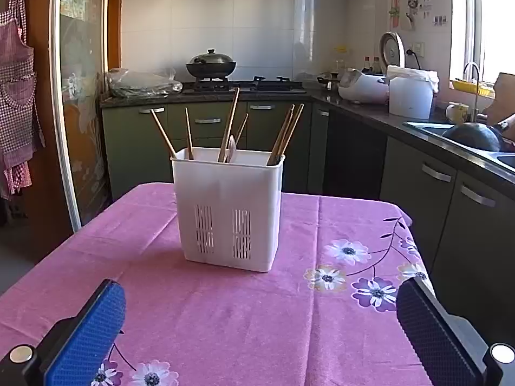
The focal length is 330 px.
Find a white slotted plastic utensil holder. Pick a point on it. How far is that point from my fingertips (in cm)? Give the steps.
Where the fingertips would meet: pixel (259, 284), depth ≈ 12.9 cm
White slotted plastic utensil holder: pixel (227, 203), depth ≈ 42.5 cm
Forward = object depth − fingertip depth = 42.5 − 12.9 = 29.6 cm
Right of the fingertips ≈ -3.8 cm
Down from the fingertips ≈ -2.3 cm
Straight-line distance = √(forward² + right² + down²) = √(29.6² + (-3.8)² + (-2.3)²) = 29.9 cm
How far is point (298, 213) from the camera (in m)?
0.64
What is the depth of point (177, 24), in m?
2.14
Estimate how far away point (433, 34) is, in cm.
149.4
